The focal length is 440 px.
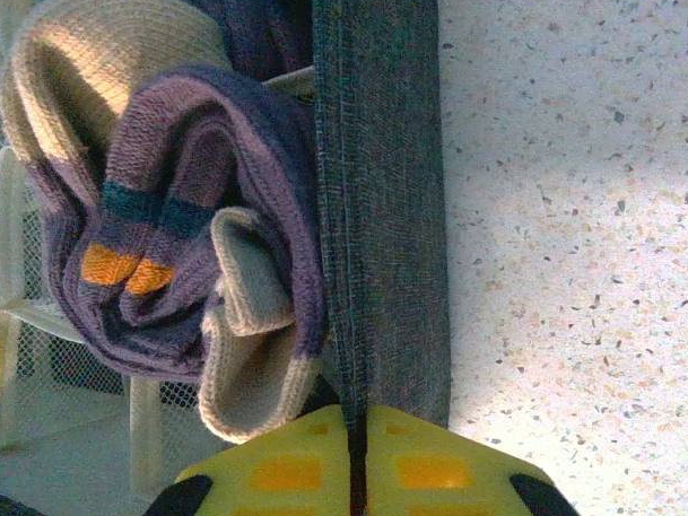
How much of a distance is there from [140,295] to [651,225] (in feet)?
0.54

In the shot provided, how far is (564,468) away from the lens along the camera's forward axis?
0.535 ft

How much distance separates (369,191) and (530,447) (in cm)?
13.3

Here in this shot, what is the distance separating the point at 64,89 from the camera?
0.10 meters

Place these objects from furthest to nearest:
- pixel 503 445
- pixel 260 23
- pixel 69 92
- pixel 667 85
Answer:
1. pixel 503 445
2. pixel 667 85
3. pixel 260 23
4. pixel 69 92

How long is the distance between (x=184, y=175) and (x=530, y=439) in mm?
156

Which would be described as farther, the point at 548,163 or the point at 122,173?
the point at 548,163

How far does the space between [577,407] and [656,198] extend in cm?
8.0

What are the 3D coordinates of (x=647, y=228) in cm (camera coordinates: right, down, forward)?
(10.6, -1.0, 15.1)

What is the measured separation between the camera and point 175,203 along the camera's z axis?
10.5 cm

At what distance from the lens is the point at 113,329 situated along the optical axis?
0.369 feet

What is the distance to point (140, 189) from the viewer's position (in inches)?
3.96

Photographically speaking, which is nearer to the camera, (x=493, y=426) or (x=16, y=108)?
(x=16, y=108)

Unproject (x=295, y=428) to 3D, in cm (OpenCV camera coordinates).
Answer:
(-0.9, 3.1, 7.9)

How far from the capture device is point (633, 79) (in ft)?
0.50

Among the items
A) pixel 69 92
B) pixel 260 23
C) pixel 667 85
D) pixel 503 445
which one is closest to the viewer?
pixel 69 92

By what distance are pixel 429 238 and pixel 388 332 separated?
0.06 meters

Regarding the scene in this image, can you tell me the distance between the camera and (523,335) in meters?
0.17

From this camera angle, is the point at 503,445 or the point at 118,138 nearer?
the point at 118,138

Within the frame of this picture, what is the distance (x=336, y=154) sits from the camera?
0.272 ft

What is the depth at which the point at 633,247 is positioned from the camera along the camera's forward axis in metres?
0.15

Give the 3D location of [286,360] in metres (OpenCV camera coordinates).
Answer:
(-0.011, 0.020, 0.088)

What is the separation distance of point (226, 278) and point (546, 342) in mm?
131
